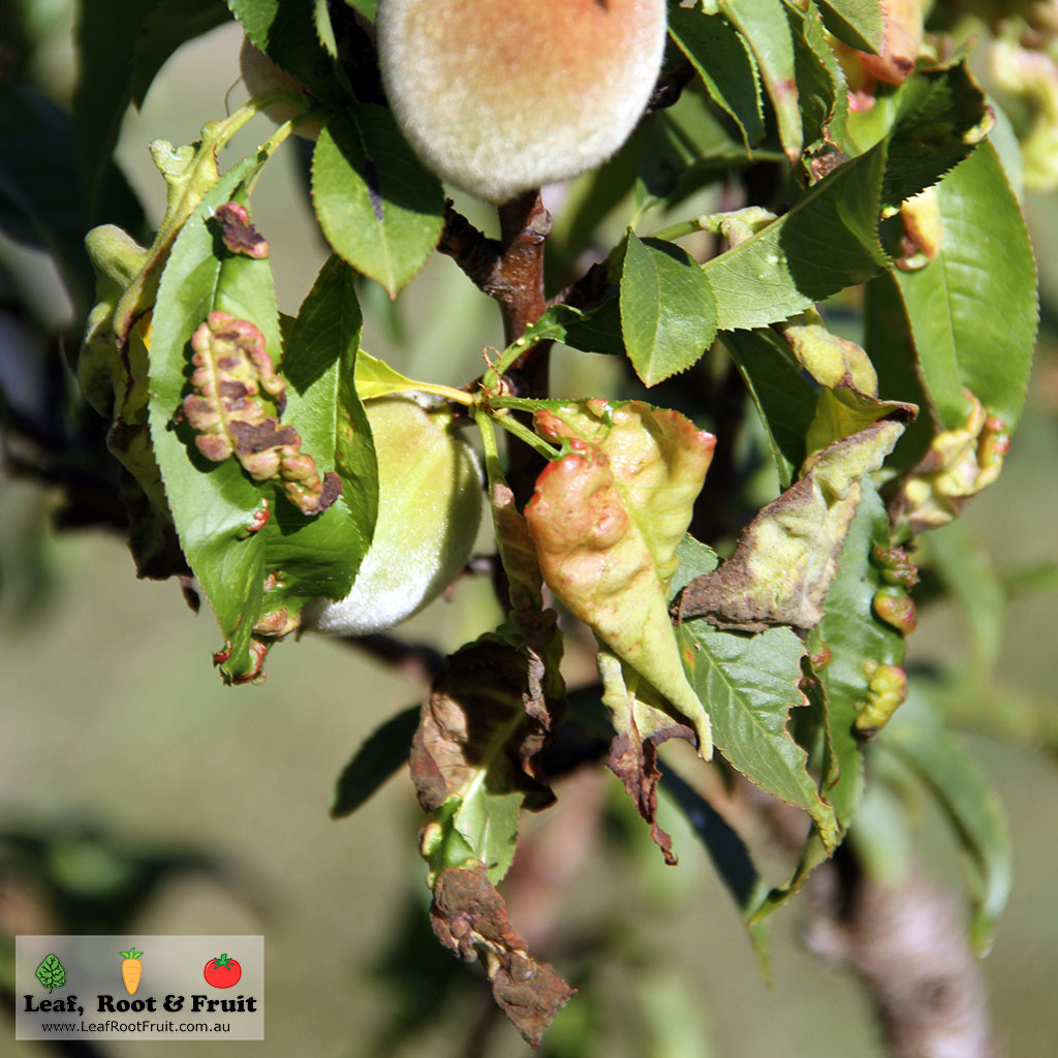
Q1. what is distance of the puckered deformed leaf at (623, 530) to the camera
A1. 27.1 cm.

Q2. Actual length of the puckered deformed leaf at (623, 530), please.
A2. 6.1 cm.

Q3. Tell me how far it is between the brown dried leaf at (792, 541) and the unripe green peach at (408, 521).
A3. 7.0 cm.

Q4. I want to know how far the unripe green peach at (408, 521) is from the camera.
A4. 30.5 cm.

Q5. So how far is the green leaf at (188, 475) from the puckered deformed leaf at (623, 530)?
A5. 7.2 cm.

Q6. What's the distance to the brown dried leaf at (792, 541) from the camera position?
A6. 28.7 cm.

